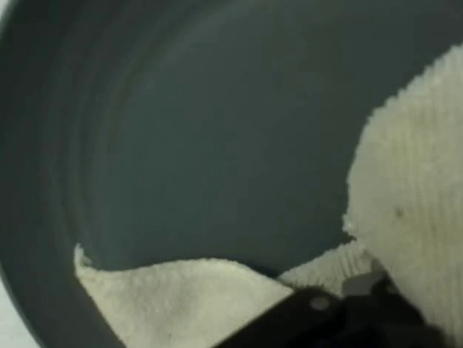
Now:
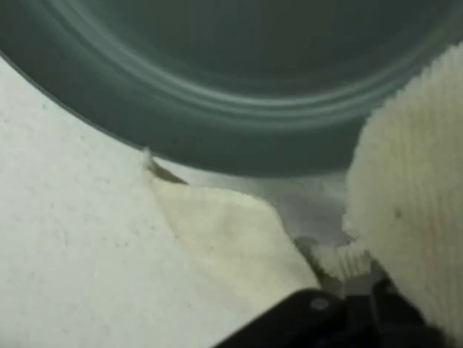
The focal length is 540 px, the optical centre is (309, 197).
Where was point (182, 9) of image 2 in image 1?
hidden
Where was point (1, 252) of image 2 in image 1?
out of view
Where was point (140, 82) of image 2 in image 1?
out of view
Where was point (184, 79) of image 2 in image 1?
out of view
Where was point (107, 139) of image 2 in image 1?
out of view
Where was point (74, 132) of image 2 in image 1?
out of view
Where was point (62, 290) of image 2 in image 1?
out of view
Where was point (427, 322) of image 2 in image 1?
on the gripper
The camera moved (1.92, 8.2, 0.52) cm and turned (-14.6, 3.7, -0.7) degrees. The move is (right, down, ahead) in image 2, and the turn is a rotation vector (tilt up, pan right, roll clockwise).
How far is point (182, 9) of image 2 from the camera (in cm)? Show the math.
Same point in image 1: hidden, so can't triangulate
Depth by eye: about 23.6 cm
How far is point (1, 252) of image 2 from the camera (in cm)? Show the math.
Same point in image 1: out of view, so can't triangulate
Depth by eye: about 35.8 cm
